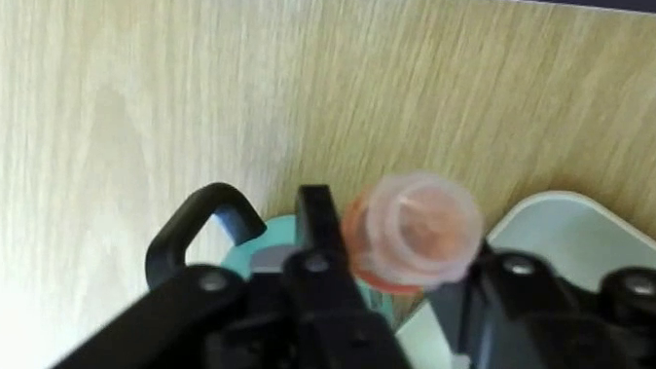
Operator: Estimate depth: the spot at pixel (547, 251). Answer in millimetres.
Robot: Roughly 333 mm
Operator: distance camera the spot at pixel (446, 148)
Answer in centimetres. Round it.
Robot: Roughly 33 cm
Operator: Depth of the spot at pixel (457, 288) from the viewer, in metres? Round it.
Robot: Roughly 0.14 m
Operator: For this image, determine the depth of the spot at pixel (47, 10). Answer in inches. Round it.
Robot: Roughly 13 in
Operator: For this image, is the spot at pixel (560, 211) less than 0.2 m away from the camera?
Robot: No
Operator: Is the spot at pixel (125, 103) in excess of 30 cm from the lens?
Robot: Yes
